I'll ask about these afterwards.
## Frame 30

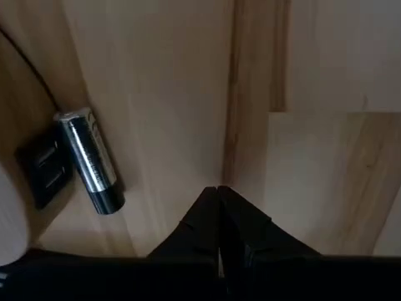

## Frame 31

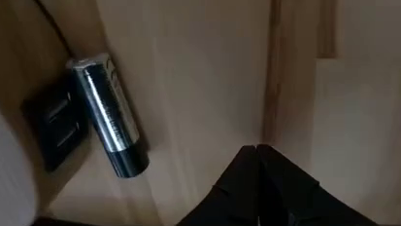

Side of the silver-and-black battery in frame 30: left.
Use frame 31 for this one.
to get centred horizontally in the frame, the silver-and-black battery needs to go right.
